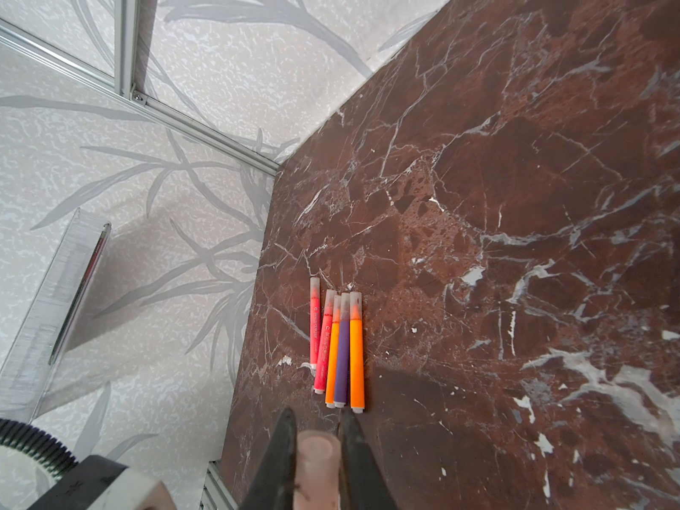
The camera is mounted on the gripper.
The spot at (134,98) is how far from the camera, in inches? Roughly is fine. 25 in
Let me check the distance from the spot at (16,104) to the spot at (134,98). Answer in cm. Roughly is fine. 21 cm
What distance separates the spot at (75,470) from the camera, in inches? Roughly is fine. 5 in
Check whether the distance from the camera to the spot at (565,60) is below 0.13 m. no
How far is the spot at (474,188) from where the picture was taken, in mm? 299 mm
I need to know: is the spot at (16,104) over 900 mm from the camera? no
